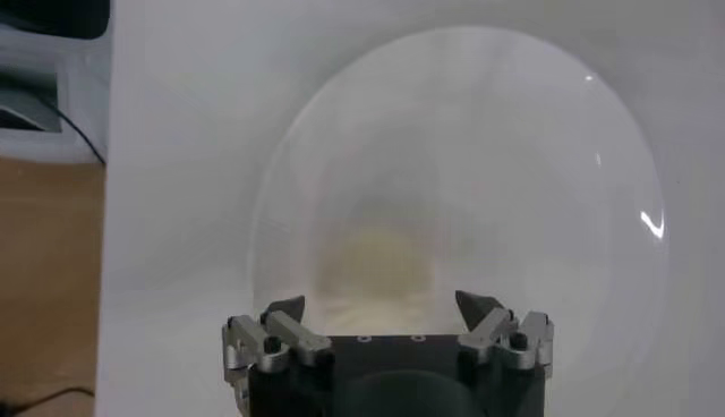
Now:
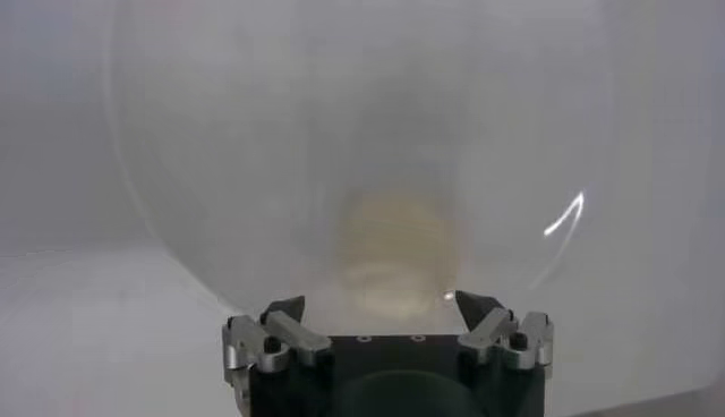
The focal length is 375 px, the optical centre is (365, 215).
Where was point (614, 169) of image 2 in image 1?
[663, 316]
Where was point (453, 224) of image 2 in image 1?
hidden
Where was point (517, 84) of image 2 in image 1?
[581, 241]
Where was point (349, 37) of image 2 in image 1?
[443, 202]
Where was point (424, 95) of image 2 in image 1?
[500, 250]
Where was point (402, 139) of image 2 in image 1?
[478, 287]
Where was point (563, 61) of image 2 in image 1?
[623, 222]
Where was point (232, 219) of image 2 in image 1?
hidden
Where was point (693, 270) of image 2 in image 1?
out of view
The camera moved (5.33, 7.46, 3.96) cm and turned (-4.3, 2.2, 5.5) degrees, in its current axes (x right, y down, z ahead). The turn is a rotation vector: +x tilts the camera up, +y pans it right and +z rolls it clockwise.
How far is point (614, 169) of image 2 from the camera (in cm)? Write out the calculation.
In image 1: (663, 316)
Lens distortion: small
With the camera's turn undone = (663, 316) rotated by (4.3, -2.2, -5.5) degrees = (643, 257)
Shift in y = 257 - 169 = 88 px
Pixels from centre = 257 - 215 = 42 px
Depth = (focal length * move down - pixels from centre * move ahead) / shift = (375 * 7.46 - 42 * 3.96) / 88 = (2797.5 - 166.32) / 88 = 2631.18 / 88 = 29.9 cm
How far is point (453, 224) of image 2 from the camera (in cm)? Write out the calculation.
In image 1: hidden, so can't triangulate
Depth ≈ 26.3 cm
